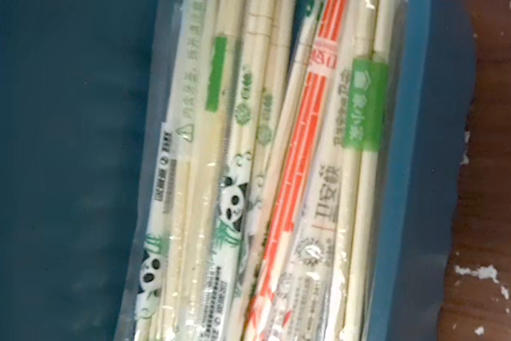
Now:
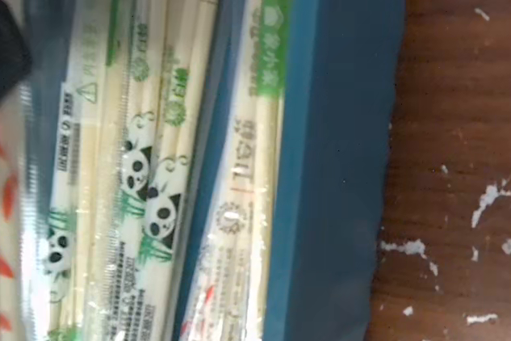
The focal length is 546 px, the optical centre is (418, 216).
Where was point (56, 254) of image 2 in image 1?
[149, 274]
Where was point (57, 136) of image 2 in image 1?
[156, 169]
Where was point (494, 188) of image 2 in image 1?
out of view
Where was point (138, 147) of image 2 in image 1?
[236, 183]
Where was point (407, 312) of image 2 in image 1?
[478, 331]
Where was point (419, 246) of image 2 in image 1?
[491, 272]
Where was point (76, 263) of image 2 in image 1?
[167, 284]
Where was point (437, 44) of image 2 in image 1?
out of view
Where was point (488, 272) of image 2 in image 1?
out of view
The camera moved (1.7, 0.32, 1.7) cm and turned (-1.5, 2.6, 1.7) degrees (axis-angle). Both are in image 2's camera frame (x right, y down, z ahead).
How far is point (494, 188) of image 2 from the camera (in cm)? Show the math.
In image 1: out of view, so can't triangulate
Depth ≈ 16.7 cm
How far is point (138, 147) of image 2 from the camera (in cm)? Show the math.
In image 1: (236, 183)
Lens distortion: small
With the camera's turn undone = (236, 183) rotated by (1.5, -2.6, -1.7) degrees = (207, 174)
Shift in x = 207 − 138 = 69 px
Pixels from centre = 207 − 418 = -211 px
Depth = (focal length × move right − pixels from centre × move ahead) / shift = (546 × 1.7 − (-211) × 1.7) / 69 = (928.2 − (-358.7)) / 69 = 1286.9 / 69 = 18.7 cm
